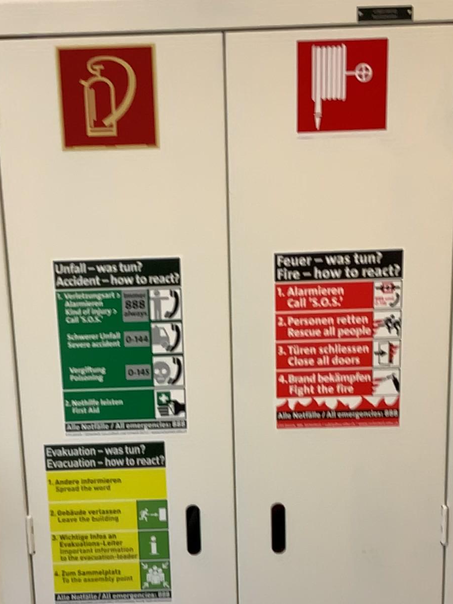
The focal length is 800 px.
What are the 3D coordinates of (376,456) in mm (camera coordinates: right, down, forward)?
(246, 253, 1300)

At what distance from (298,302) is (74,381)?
0.38 meters

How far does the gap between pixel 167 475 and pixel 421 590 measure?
0.48m

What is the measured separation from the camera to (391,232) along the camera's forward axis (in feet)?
4.11

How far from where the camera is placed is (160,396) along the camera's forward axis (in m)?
1.28

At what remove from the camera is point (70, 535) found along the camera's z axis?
4.29 feet

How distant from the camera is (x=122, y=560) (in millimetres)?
1317

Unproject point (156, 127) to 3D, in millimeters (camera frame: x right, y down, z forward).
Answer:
(-107, -263, 1227)

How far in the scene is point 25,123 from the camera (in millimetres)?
1222

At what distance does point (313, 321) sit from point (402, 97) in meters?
0.36

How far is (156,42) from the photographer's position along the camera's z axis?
121 cm

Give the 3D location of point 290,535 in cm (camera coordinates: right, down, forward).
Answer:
(11, 39, 131)

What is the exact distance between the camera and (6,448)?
129 cm

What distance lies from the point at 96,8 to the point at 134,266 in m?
0.38

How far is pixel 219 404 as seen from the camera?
1.28 metres

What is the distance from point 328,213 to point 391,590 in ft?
2.11

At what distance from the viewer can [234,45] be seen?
1212 mm
